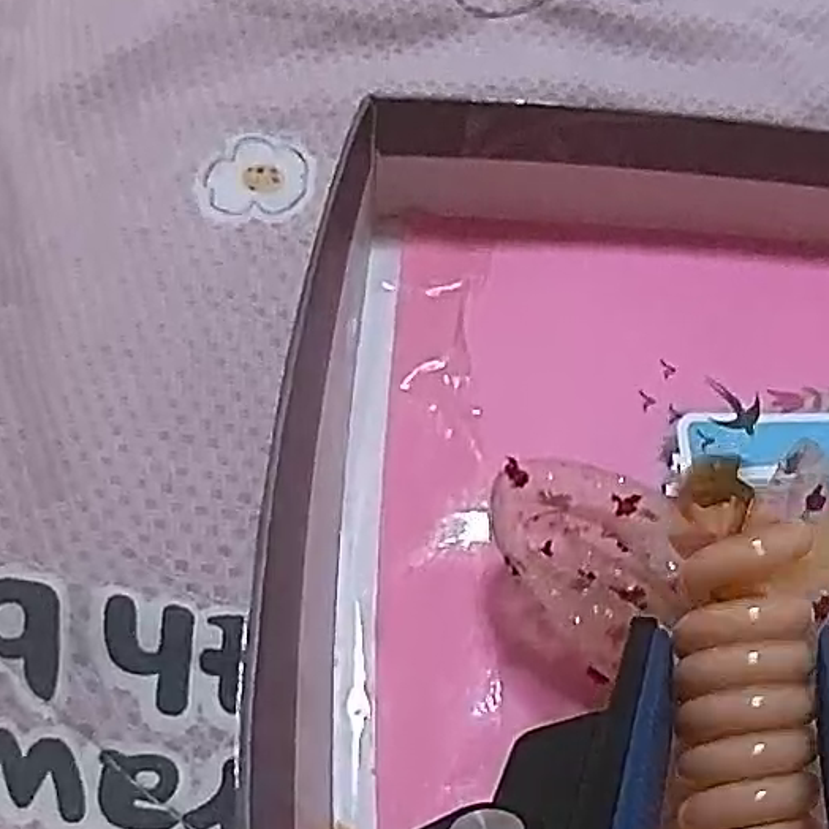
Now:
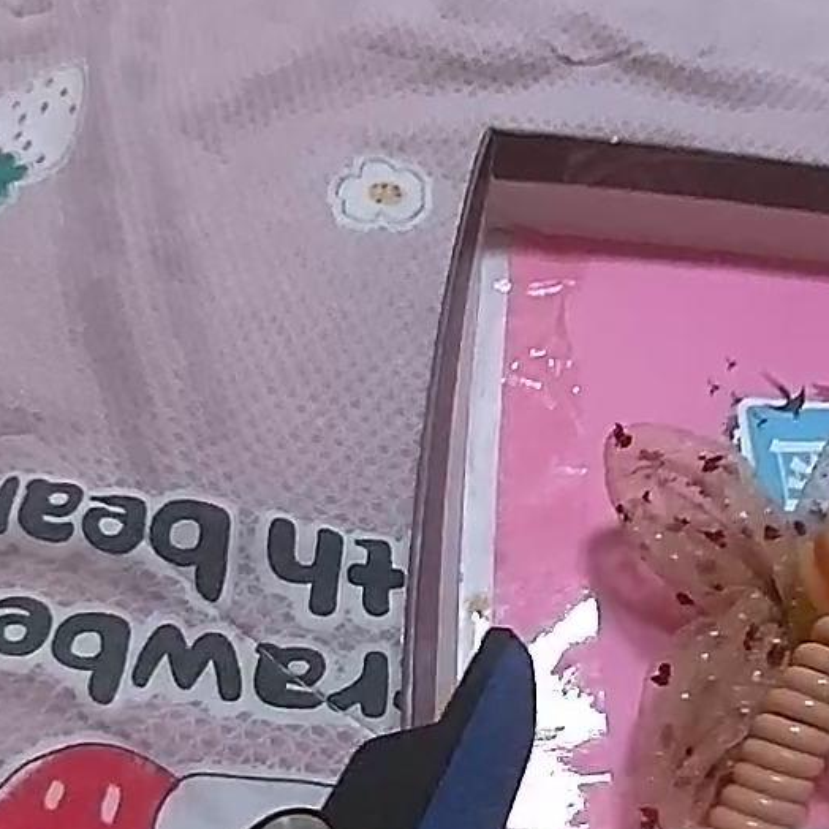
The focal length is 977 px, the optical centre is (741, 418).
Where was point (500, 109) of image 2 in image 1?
[397, 73]
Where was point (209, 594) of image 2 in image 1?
[42, 690]
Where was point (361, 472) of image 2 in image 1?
[218, 528]
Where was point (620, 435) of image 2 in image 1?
[515, 473]
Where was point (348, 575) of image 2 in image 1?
[201, 662]
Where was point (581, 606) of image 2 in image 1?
[482, 693]
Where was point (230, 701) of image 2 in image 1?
[72, 822]
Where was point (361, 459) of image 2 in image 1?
[218, 512]
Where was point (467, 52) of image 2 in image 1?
[361, 9]
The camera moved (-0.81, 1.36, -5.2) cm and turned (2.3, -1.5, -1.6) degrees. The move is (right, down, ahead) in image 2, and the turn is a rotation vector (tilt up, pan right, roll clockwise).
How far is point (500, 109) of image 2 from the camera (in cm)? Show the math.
Match in image 1: (397, 73)
Lens distortion: too large to triangulate
Estimated depth ≈ 32.8 cm
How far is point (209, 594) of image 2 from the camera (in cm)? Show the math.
Match in image 1: (42, 690)
Lens distortion: too large to triangulate
Estimated depth ≈ 20.0 cm
